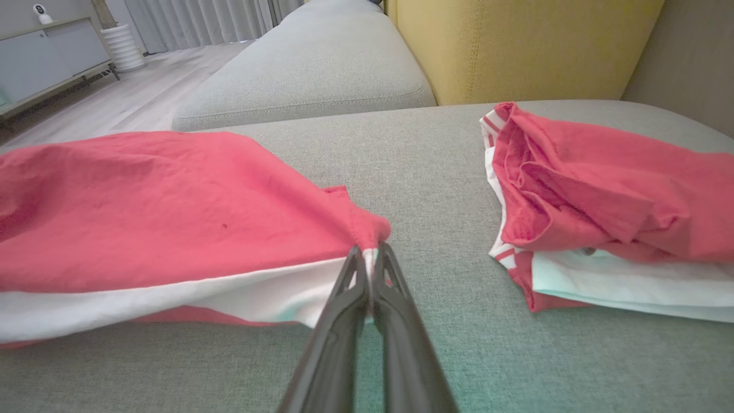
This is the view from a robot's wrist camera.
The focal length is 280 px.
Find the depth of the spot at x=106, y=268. 133 millimetres
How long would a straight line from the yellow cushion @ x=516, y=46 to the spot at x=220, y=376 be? 548 millimetres
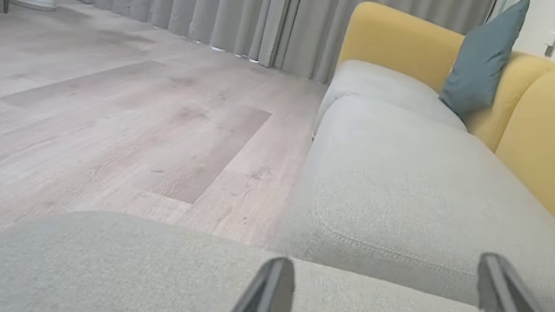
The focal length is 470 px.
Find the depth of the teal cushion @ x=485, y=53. 1806 millimetres
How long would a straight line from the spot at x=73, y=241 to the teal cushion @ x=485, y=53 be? 1755 millimetres
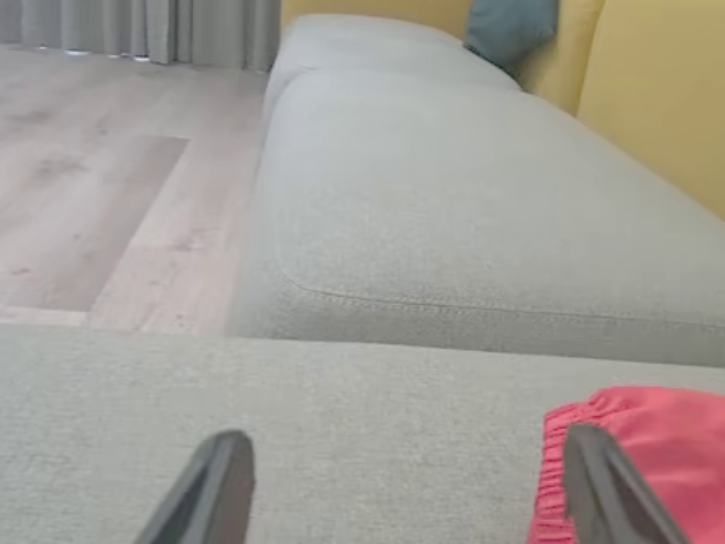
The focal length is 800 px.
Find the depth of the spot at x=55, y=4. 3580 millimetres
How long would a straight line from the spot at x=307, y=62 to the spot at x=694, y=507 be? 1578 millimetres
